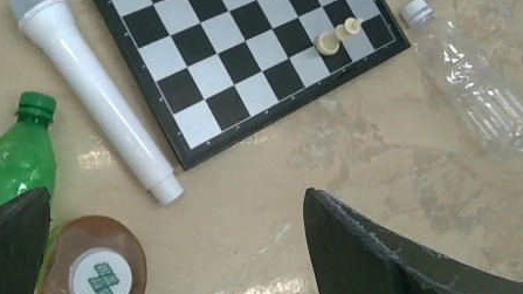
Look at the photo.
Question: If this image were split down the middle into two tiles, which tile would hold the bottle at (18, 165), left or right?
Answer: Left

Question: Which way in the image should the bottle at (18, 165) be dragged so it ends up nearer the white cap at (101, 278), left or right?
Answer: Right

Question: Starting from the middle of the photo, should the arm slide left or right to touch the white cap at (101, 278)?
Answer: Left

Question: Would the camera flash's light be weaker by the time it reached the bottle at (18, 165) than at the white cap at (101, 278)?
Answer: Yes

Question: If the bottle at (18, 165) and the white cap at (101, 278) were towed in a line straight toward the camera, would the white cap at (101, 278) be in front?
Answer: Yes

